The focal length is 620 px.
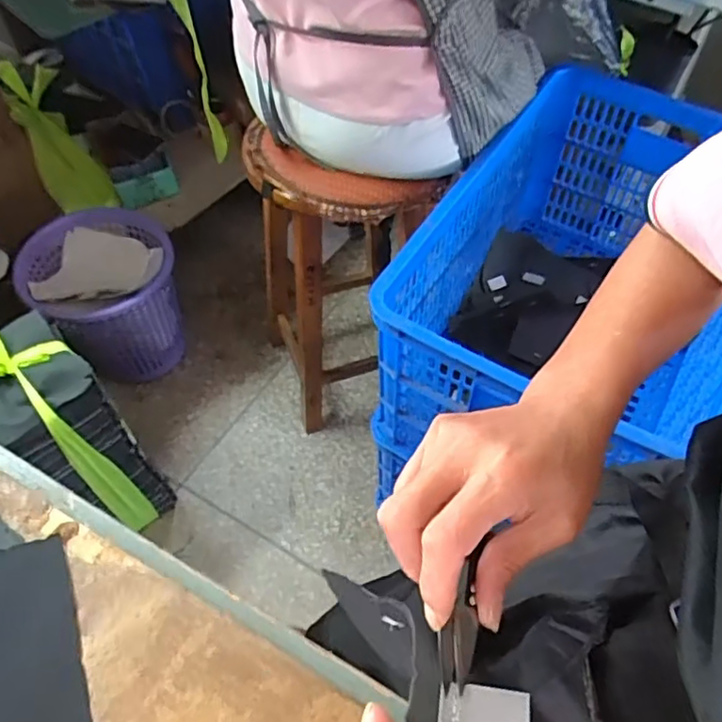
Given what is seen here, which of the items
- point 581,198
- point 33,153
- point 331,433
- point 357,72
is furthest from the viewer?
point 33,153

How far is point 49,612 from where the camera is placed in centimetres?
38.0

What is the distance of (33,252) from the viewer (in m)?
1.345

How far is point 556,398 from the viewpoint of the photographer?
0.291m

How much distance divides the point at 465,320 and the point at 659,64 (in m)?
0.623

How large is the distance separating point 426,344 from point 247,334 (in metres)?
0.925

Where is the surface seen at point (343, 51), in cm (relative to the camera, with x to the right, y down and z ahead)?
(-1.9, -36.2, 75.5)

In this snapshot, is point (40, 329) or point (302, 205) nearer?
point (302, 205)

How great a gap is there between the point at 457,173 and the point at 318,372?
19.97 inches

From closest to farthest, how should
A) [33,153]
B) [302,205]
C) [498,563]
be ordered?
[498,563]
[302,205]
[33,153]

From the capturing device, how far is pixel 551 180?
1134mm

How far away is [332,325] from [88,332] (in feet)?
1.768

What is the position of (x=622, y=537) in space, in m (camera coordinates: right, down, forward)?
(0.166, 0.112, 0.377)

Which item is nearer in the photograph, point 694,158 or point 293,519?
point 694,158

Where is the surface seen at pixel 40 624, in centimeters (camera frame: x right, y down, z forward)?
(-18.9, 15.6, 37.5)

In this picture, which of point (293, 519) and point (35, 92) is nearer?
point (293, 519)

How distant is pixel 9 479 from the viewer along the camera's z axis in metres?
0.437

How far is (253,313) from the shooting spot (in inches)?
61.84

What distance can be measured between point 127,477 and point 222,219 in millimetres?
701

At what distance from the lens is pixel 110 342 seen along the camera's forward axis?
130.6 centimetres

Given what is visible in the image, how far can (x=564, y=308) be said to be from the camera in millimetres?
1070

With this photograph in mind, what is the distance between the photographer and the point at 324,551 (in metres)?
1.237

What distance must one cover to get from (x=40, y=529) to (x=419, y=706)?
29.4 centimetres
